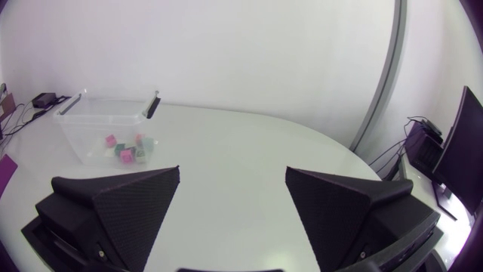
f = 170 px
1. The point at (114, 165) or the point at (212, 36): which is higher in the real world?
the point at (212, 36)
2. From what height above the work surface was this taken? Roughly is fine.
0.34 metres
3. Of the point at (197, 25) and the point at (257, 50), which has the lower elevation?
the point at (257, 50)
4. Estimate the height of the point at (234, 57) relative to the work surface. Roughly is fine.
0.23 metres
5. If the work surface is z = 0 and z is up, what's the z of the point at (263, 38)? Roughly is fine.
0.32 metres
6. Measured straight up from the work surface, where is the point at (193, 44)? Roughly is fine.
0.27 metres
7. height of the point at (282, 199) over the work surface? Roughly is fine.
0.00 metres
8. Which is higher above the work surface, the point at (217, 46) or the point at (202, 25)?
the point at (202, 25)
